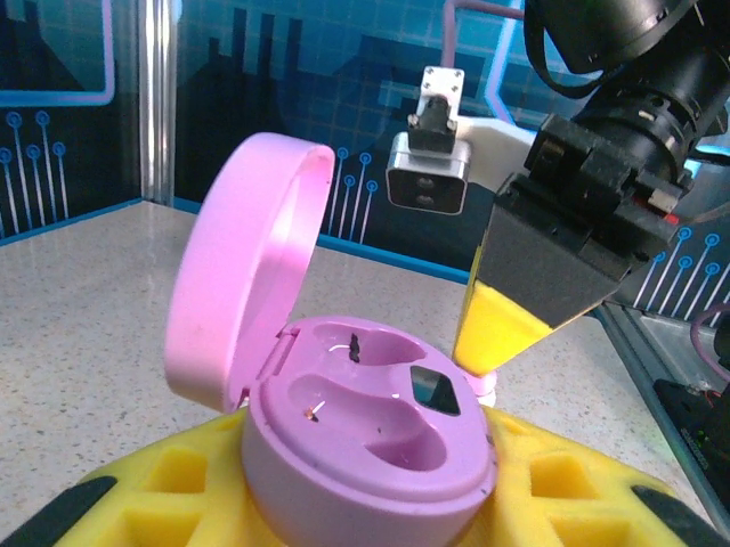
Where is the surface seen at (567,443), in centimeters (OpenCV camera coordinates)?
(3.3, 2.7, 7.1)

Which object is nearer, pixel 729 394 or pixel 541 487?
pixel 541 487

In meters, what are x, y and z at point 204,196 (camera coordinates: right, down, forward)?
(-0.275, -0.131, 0.760)

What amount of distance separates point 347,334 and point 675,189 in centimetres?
15.1

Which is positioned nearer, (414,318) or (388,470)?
(388,470)

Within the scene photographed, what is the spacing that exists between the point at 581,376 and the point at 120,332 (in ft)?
1.481

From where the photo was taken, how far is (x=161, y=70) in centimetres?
67.7

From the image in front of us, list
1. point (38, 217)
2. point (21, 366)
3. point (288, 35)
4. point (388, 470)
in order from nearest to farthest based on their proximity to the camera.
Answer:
1. point (388, 470)
2. point (21, 366)
3. point (38, 217)
4. point (288, 35)

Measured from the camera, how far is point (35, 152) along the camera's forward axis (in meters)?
0.545

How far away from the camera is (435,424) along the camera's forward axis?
0.066 m

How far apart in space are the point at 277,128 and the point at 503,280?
0.593 m

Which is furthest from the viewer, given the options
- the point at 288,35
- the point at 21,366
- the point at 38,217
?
the point at 288,35

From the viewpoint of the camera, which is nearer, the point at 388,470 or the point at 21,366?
the point at 388,470

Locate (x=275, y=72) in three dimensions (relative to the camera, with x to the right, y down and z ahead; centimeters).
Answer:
(-13.4, -30.0, 66.1)

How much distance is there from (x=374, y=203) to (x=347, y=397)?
64.4 cm

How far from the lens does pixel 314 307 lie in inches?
19.51

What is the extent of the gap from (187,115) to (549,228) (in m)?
0.685

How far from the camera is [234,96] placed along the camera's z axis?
27.09 inches

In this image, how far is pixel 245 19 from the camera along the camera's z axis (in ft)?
2.113

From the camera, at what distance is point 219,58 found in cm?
67.2

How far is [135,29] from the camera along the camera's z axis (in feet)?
2.104

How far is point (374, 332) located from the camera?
0.098m

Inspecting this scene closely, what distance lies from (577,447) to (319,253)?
57.8 cm
